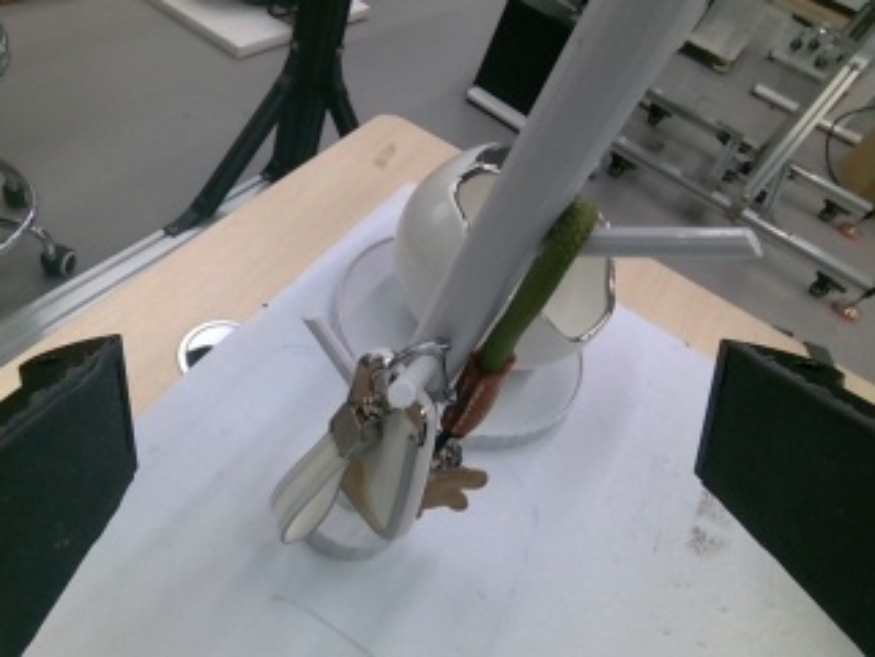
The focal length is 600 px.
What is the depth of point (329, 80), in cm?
127.6
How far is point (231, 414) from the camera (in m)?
0.32
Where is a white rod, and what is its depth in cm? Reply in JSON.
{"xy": [630, 34], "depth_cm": 12.1}
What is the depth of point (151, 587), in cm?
25.4
